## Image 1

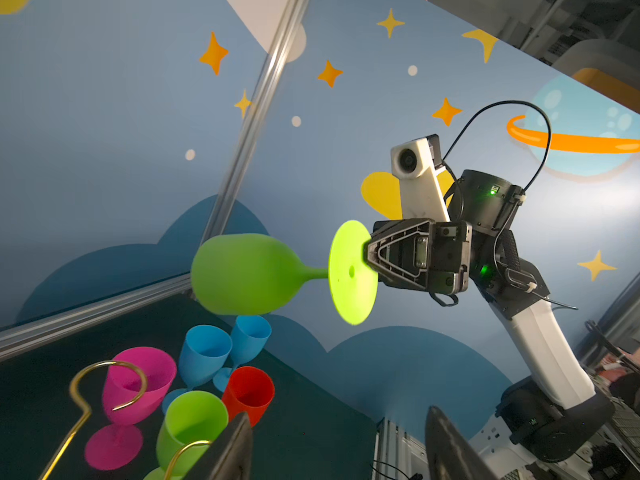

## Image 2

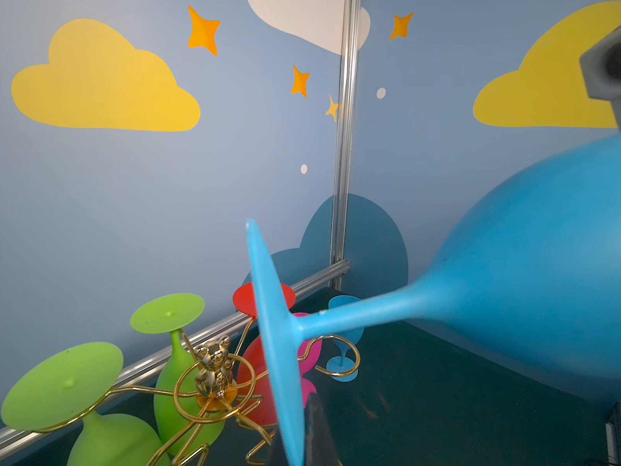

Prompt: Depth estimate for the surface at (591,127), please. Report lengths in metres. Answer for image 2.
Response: 0.521

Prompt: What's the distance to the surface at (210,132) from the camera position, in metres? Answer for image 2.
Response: 0.529

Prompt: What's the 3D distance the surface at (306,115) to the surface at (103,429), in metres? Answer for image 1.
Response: 0.740

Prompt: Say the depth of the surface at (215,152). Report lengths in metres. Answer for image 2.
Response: 0.547

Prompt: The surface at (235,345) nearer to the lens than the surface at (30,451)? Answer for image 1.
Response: No

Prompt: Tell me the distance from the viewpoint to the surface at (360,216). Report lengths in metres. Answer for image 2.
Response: 0.872

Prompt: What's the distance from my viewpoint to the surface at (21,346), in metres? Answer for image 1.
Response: 0.448

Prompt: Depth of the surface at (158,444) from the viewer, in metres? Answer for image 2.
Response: 0.250

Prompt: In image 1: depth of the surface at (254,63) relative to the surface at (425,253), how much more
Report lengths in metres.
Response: 0.439

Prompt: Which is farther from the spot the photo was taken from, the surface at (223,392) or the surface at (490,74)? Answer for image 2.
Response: surface at (490,74)

